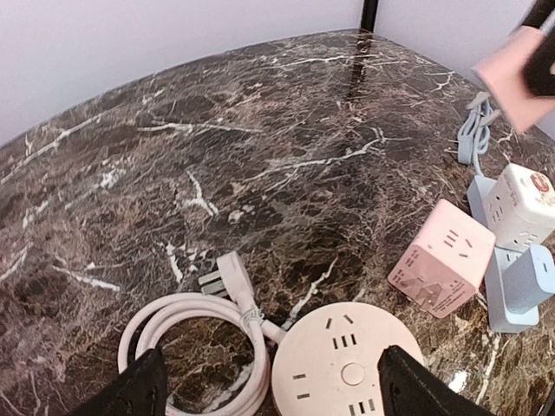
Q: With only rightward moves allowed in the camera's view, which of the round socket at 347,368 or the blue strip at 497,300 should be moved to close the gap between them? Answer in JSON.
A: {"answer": "the round socket"}
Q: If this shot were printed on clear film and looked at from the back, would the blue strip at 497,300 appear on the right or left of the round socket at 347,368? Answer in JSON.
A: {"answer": "left"}
